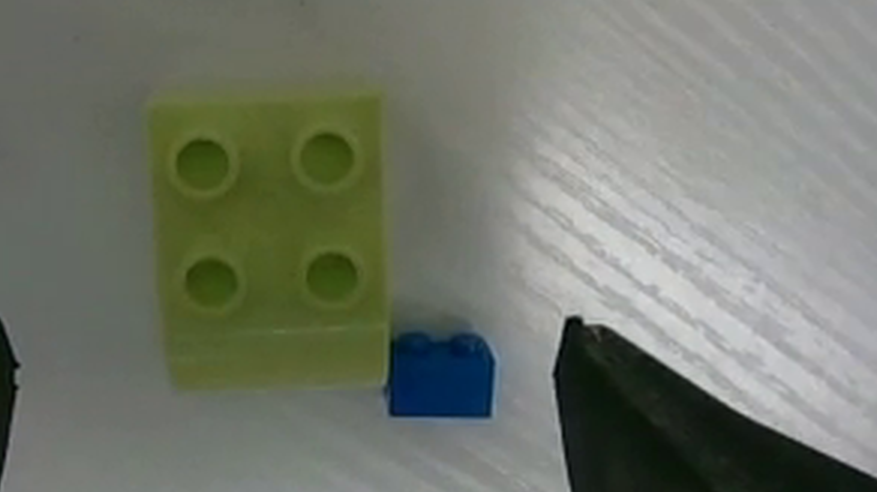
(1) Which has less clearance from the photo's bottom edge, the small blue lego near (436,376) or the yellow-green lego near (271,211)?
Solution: the small blue lego
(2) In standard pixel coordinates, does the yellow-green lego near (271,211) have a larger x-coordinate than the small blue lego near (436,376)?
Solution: no
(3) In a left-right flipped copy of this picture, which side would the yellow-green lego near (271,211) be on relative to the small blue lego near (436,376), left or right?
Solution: right
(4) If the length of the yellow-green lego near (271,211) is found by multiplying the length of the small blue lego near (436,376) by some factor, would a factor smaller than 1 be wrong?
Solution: yes
